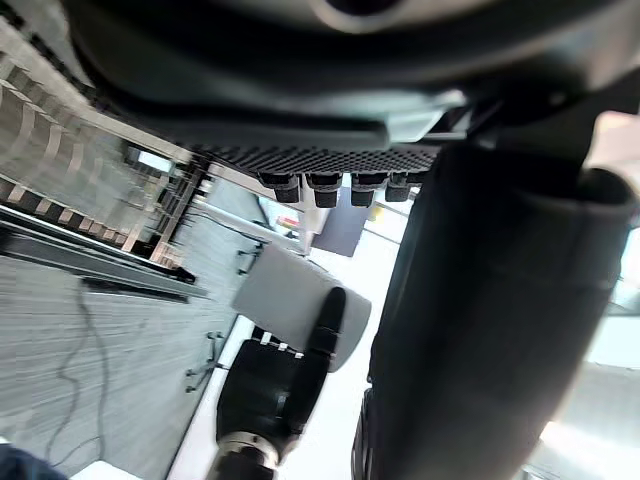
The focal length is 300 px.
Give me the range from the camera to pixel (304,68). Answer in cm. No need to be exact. 4 cm from the camera.
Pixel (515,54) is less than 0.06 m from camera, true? yep
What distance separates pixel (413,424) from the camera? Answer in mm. That's 58 mm.
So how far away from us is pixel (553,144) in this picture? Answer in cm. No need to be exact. 4 cm.
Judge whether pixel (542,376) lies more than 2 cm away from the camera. yep
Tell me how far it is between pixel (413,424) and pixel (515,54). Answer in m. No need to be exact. Roughly 0.06 m in a straight line.
